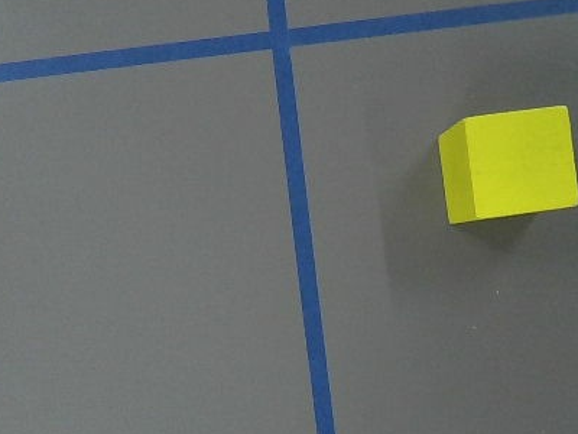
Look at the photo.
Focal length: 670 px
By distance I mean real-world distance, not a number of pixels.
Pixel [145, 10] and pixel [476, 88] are 19.1 cm apart.
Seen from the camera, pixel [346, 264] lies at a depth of 37.8 cm.
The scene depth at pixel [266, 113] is 38.1 cm.
